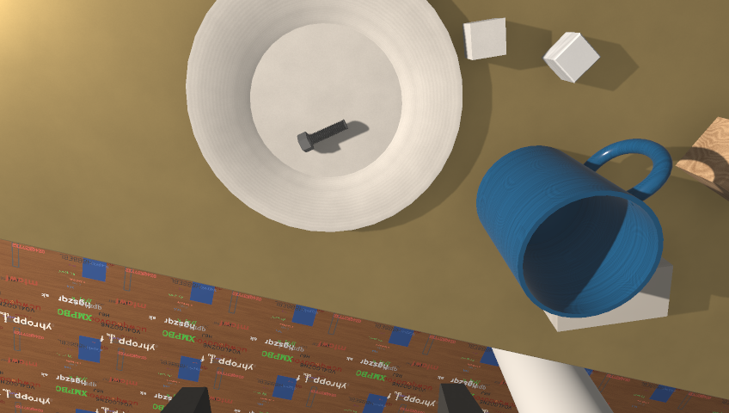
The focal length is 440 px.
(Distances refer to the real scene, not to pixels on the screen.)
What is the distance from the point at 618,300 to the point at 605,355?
6.95 inches

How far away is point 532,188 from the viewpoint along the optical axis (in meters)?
0.281

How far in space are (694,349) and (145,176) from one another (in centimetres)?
51.1

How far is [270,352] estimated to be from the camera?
4.338 feet

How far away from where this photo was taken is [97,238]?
36.3 cm

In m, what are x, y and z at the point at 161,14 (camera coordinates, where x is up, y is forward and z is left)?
(0.130, 0.300, 0.137)

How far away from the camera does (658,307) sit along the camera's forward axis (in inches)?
14.16

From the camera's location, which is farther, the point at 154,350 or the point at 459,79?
the point at 154,350

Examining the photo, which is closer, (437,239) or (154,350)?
(437,239)

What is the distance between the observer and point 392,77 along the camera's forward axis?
0.315 meters

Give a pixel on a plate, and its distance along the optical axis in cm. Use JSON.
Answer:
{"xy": [317, 85], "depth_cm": 31.6}

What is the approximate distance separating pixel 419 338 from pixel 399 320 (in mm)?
967

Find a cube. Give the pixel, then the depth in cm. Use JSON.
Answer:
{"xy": [571, 57], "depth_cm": 29.4}

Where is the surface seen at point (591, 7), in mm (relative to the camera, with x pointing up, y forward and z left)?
(136, 304, -155)

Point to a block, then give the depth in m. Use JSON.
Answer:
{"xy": [485, 39], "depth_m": 0.289}

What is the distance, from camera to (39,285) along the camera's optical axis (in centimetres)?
122.0

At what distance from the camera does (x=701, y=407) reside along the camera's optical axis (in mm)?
1439

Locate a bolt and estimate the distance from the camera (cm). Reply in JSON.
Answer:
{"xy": [320, 135], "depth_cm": 32.0}

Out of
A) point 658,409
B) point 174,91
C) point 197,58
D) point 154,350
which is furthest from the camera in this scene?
point 658,409

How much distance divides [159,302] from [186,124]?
1.074 m

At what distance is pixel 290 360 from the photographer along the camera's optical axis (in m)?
1.336

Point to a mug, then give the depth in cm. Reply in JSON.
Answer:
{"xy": [580, 236], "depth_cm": 34.2}
